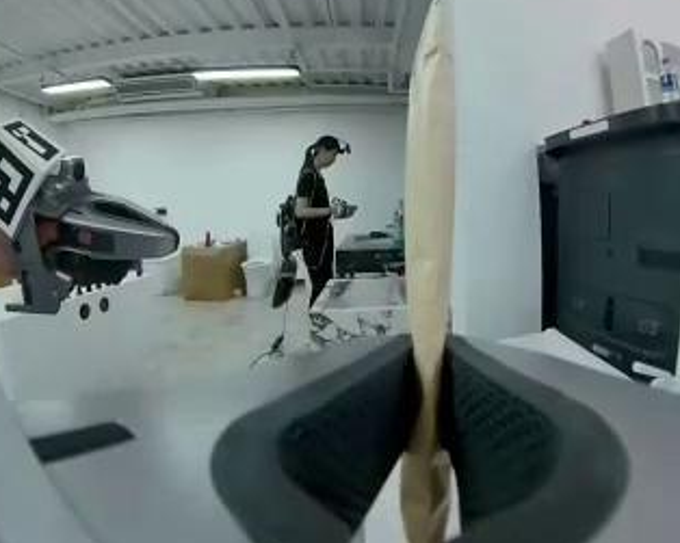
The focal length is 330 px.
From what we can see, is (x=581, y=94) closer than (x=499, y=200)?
No

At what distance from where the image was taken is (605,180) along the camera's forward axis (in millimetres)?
593

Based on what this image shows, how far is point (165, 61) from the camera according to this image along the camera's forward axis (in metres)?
3.481

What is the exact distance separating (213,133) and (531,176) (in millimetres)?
4640

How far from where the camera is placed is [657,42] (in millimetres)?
1098

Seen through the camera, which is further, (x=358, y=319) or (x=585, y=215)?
(x=358, y=319)

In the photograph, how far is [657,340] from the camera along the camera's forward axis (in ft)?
1.691

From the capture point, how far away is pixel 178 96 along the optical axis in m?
4.091

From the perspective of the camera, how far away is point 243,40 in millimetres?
2814

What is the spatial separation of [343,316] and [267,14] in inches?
116.38

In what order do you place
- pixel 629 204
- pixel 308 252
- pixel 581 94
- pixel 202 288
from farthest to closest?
1. pixel 202 288
2. pixel 308 252
3. pixel 581 94
4. pixel 629 204

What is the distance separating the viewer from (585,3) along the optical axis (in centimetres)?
126.8

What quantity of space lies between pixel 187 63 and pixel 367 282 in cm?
389.3

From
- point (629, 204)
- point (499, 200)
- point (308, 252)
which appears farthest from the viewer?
point (308, 252)

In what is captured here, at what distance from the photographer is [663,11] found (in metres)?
1.184

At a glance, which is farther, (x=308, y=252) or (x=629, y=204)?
(x=308, y=252)

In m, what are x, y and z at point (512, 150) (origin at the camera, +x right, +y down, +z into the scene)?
(0.478, -0.327, 0.783)

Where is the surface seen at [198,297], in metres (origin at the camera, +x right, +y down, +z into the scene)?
(-1.771, 0.368, 4.239)

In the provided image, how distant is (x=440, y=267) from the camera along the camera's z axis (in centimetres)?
10.5

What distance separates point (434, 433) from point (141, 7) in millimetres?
3795

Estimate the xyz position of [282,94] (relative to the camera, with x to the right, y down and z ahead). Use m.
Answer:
(-0.885, -2.347, 4.090)

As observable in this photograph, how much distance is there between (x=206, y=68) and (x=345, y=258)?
110.04 inches

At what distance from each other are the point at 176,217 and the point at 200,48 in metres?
2.469
